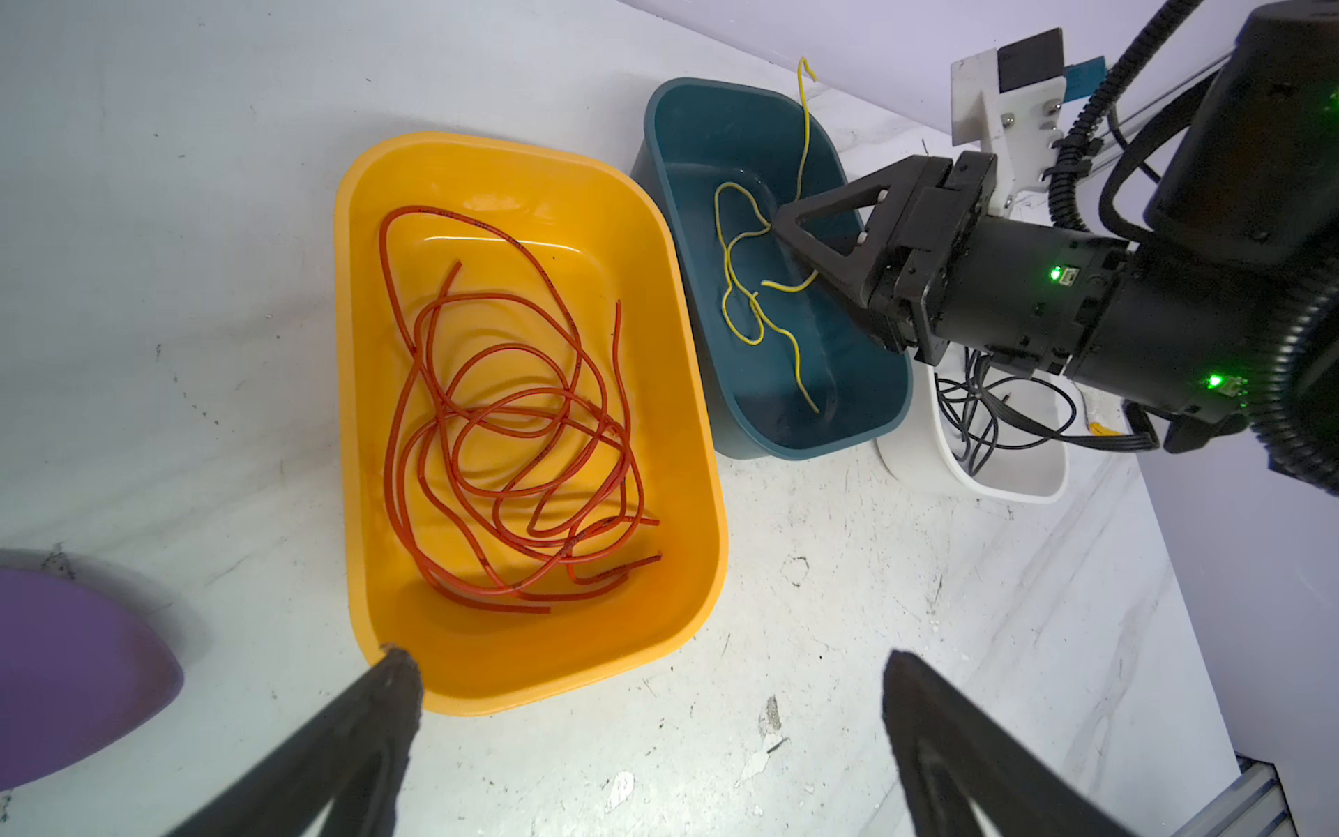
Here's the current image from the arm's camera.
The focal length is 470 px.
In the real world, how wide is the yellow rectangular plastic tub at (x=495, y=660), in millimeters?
164
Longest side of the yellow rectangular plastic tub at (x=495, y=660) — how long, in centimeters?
24.4
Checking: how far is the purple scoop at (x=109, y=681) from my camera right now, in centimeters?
17.6
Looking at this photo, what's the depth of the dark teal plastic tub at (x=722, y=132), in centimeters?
35.6
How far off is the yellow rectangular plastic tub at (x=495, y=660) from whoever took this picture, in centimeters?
20.5
